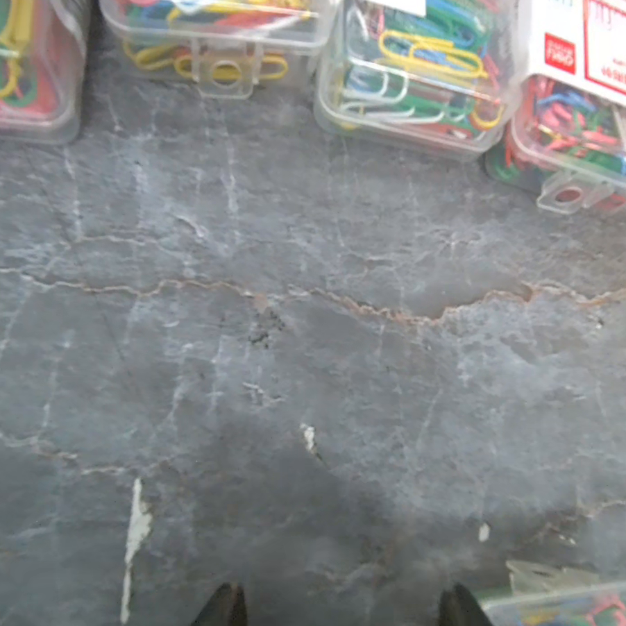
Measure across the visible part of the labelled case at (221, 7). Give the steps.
True size ≈ 5.1 cm
Edges: (100, 4), (332, 11)
Size in the image = √((332 − 100)² + (11 − 4)²) = 232 px
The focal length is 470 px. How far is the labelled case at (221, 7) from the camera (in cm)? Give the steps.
Distance from the camera = focal length × true size / size in the image = 470 × 5.1 / 232 = 10.3 cm
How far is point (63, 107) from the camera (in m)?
0.10
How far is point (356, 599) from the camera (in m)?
0.11
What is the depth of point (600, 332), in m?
0.14
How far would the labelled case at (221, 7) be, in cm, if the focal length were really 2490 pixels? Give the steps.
Distance from the camera = focal length × true size / size in the image = 2490 × 5.1 / 232 = 54.7 cm
